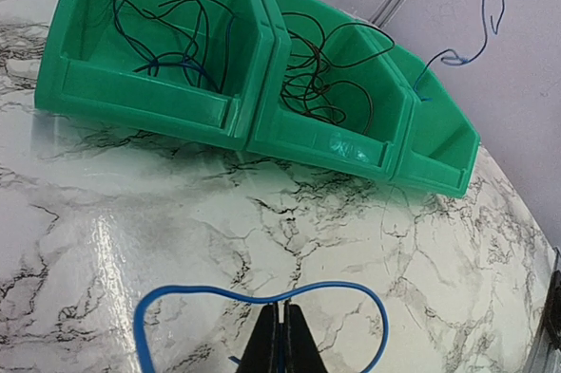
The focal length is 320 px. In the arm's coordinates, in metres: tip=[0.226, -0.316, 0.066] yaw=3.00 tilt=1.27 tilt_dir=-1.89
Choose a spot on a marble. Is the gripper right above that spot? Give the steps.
Marble: at (92, 215)
Spot straight below the gripper: (220, 345)
Error right in the image ≈ -0.074 m
Error up in the image ≈ 0.048 m
Image right, in the arm's axes = (cos(yaw), sin(yaw)) = (cos(3.00), sin(3.00)) = (-0.990, 0.141)
Image up, in the arm's axes = (-sin(yaw), cos(yaw)) = (-0.141, -0.990)
Move = error right · image right + error up · image up = -0.074 · (-0.990, 0.141) + 0.048 · (-0.141, -0.990) = (0.066, -0.058) m
Goal = tip + move = (0.226, -0.316) + (0.066, -0.058) = (0.292, -0.374) m
Distance to move = √(0.066² + (-0.058)²) = 0.088 m
Lined up (within 0.02 m)? 0.088 ≥ 0.02, so no
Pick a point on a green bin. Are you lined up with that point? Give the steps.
Green bin: at (87, 79)
Spot straight below the gripper: (220, 345)
Error right in the image ≈ -0.101 m
Error up in the image ≈ 0.096 m
Image right, in the arm's axes = (cos(yaw), sin(yaw)) = (cos(3.00), sin(3.00)) = (-0.990, 0.141)
Image up, in the arm's axes = (-sin(yaw), cos(yaw)) = (-0.141, -0.990)
Move = error right · image right + error up · image up = -0.101 · (-0.990, 0.141) + 0.096 · (-0.141, -0.990) = (0.086, -0.109) m
Goal = tip + move = (0.226, -0.316) + (0.086, -0.109) = (0.312, -0.425) m
Distance to move = √(0.086² + (-0.109)²) = 0.139 m
Lined up (within 0.02 m)? 0.139 ≥ 0.02, so no
